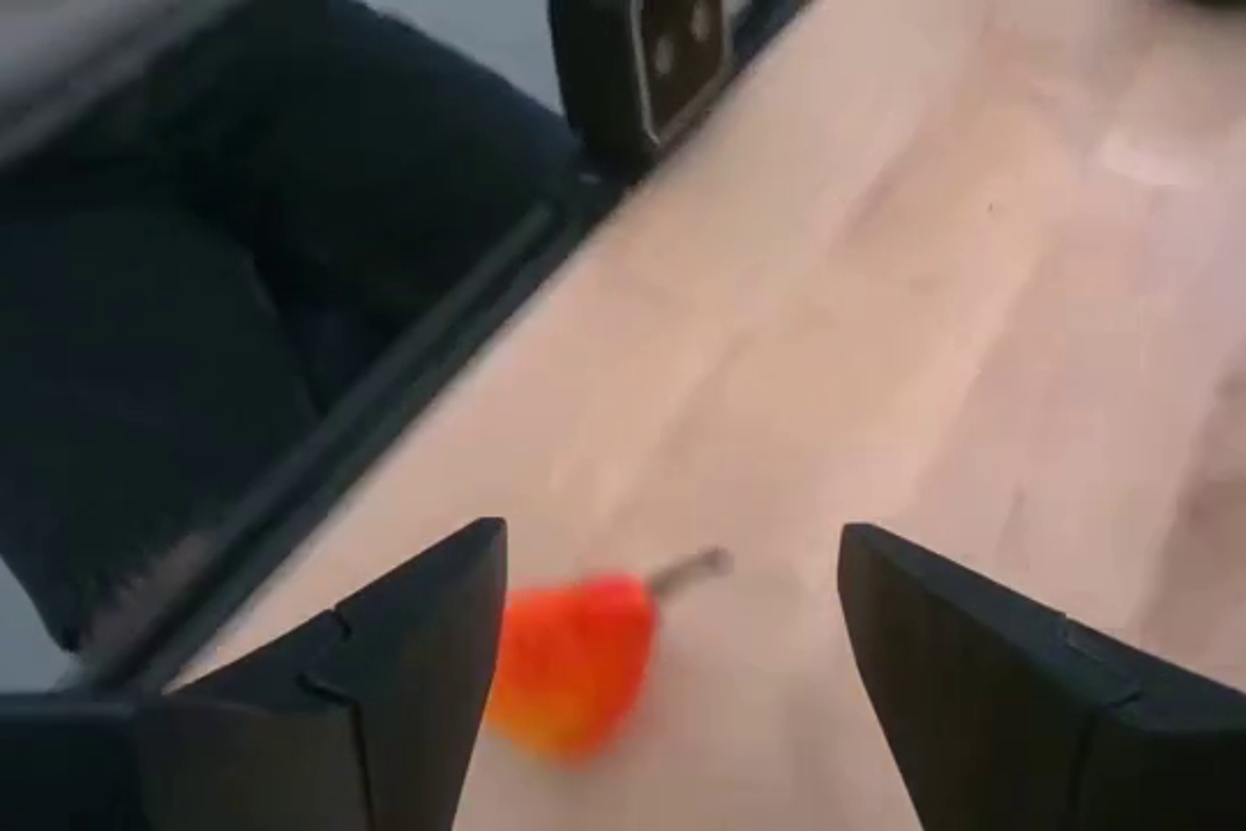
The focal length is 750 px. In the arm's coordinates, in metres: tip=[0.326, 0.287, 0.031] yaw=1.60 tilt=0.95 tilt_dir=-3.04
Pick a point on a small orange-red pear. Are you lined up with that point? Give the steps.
Small orange-red pear: at (580, 626)
Spot straight below the gripper: (694, 643)
Gap right in the image: about -0.020 m
Gap up in the image: about 0.000 m
Image right, in the arm's axes = (cos(yaw), sin(yaw)) = (cos(1.60), sin(1.60)) = (-0.029, 1.000)
Image up, in the arm's axes = (-sin(yaw), cos(yaw)) = (-1.000, -0.029)
Move = gap right * image right + gap up * image up = -0.020 * (-0.029, 1.000) + 0.000 * (-1.000, -0.029) = (0.001, -0.020) m
Goal = tip + move = (0.326, 0.287) + (0.001, -0.020) = (0.327, 0.267) m
Distance to move = sqrt(0.001^2 + (-0.020)^2) = 0.02002 m
Lined up (within 0.02 m)? 0.02002 >= 0.02, so no
